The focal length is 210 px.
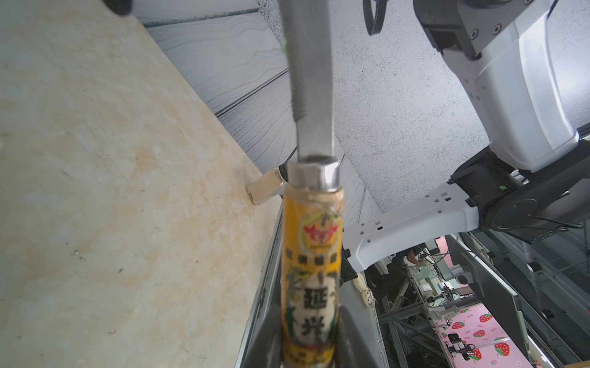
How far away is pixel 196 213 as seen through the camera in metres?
0.314

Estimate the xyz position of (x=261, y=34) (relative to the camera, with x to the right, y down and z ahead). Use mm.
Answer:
(-94, -346, 474)

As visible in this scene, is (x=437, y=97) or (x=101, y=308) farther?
(x=437, y=97)

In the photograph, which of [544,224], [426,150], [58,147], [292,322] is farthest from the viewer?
[426,150]

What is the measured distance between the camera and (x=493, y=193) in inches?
9.61

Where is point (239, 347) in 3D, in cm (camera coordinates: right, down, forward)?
(-8.4, 19.2, 27.5)

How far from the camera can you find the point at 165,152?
31.9 cm

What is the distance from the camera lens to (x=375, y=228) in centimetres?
33.0

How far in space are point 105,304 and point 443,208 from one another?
1.266 ft

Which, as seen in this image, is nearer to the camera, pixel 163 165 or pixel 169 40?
pixel 163 165

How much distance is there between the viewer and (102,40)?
0.317m

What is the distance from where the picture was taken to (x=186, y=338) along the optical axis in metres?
0.227

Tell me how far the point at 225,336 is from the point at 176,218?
0.523ft

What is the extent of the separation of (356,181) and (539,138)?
0.452 meters

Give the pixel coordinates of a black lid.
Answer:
[283, 172]

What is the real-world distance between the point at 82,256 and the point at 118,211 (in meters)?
0.054

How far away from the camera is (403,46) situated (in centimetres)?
46.8

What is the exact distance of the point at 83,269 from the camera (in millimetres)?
182
